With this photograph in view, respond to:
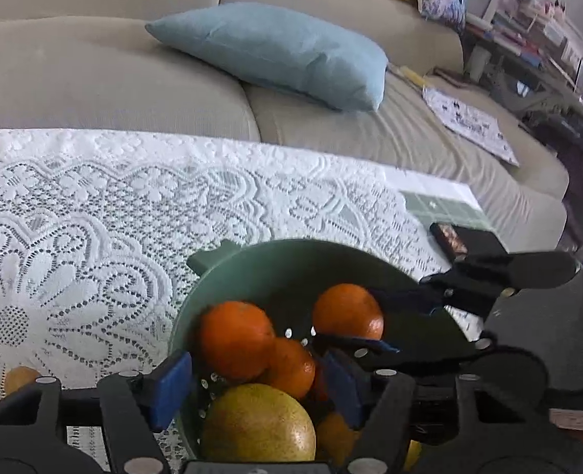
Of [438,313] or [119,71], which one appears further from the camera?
[119,71]

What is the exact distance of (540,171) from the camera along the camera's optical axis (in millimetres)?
942

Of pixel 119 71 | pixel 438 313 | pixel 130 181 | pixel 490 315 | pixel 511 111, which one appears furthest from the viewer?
pixel 511 111

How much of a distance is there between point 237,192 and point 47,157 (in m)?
0.217

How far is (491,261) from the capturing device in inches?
7.93

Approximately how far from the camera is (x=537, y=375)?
0.117 m

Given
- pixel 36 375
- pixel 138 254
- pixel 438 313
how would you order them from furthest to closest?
pixel 138 254, pixel 438 313, pixel 36 375

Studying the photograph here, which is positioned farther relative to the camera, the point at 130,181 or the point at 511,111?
the point at 511,111

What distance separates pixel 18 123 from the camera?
1.254 ft

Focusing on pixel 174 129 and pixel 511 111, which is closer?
pixel 174 129

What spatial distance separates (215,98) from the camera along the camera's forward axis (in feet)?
1.897

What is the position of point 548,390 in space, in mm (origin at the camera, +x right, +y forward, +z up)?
(97, 109, -54)

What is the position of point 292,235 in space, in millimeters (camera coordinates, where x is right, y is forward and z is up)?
(1, 381, 1)

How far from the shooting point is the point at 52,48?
0.542 m

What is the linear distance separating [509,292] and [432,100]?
3.109 feet

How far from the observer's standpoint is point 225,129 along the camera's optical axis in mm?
535

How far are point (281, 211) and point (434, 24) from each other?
1.255 m

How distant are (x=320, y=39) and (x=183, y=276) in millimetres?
536

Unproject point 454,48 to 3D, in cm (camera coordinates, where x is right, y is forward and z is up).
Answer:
(66.2, 129.0, 75.7)

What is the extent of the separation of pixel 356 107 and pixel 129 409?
2.101 feet

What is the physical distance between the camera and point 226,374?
0.636 ft

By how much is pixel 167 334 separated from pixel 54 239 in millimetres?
134

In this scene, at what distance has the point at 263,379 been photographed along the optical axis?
0.685 ft
